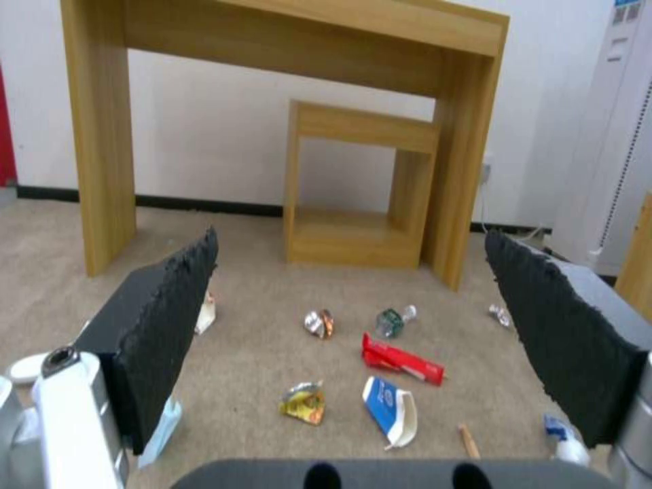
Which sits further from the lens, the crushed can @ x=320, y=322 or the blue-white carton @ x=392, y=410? The crushed can.
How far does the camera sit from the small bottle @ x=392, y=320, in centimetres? 97.8 centimetres.
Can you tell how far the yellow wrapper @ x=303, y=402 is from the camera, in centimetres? 70.2 centimetres.
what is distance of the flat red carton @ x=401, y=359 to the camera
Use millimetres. 850 millimetres.
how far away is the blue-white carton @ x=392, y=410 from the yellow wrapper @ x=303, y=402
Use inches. 7.6 inches.
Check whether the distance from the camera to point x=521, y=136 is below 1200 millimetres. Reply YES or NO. NO.
